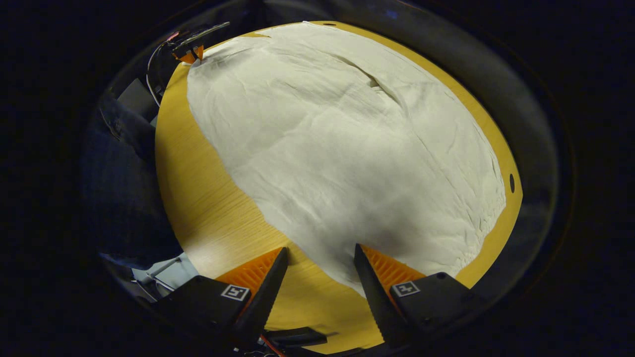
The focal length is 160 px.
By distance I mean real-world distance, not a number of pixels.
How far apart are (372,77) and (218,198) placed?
0.850 ft

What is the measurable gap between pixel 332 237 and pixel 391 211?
0.200ft

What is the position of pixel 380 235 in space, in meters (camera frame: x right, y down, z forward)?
(0.058, 0.056, 0.132)

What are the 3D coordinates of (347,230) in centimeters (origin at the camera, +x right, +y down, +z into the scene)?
(2.6, 4.9, 13.4)

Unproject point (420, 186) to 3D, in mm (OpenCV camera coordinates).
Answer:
(105, 5, 138)

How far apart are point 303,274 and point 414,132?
0.706 feet

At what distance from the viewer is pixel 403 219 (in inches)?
5.25

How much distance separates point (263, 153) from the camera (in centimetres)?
14.8

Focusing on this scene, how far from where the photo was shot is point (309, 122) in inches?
6.01

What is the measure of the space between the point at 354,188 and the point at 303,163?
0.05m

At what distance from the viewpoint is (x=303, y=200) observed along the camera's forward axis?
14.0 cm

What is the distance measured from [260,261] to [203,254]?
0.339 feet

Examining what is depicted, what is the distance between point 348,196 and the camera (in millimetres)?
139

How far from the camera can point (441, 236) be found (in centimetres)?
12.7

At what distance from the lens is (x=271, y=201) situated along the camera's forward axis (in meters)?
0.14

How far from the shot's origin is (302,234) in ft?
0.45

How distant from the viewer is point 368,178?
14.1 centimetres

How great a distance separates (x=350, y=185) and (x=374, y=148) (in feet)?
0.16
